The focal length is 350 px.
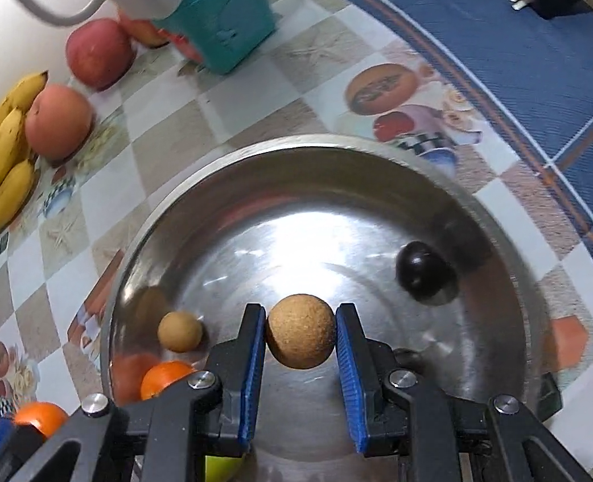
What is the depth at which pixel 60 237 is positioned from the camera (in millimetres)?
259

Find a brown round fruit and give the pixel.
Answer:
(301, 330)

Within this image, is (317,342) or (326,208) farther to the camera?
(326,208)

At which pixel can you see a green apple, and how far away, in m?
(221,471), 0.150 m

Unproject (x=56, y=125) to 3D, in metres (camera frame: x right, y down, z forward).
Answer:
(-0.217, -0.101, 0.248)

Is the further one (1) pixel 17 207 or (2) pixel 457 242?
(1) pixel 17 207

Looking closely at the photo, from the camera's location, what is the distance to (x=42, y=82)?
270mm

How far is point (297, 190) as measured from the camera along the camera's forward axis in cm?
19.5

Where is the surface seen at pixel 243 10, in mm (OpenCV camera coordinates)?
(-40, -170, 216)

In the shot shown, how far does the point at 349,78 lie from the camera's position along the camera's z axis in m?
0.219

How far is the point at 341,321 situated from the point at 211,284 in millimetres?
115

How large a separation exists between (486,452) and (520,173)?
0.538 ft

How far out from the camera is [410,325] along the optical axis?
17.1 centimetres

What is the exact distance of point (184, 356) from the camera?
0.200 metres

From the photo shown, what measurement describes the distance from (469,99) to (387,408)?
195mm

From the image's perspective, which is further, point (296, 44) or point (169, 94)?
point (169, 94)

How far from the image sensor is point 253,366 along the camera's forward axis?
0.297 feet

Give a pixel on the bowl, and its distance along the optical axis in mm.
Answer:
[297,151], 180 mm

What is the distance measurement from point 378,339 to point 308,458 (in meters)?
0.078

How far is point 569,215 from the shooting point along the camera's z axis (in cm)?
15.6
